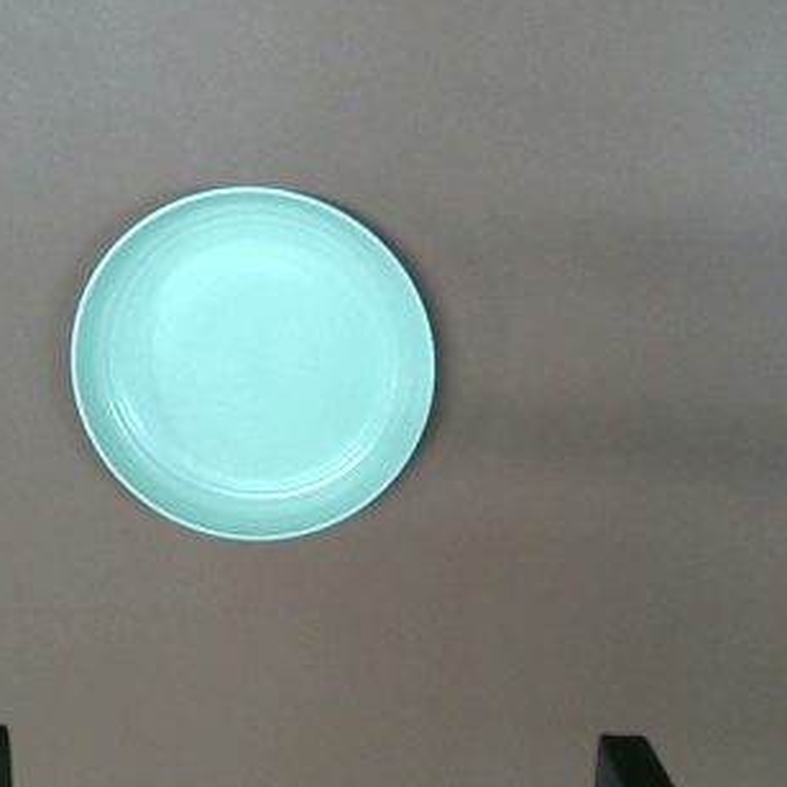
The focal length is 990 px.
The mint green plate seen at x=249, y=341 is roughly 19.8 cm across.
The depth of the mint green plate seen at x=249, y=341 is 55.9 cm.
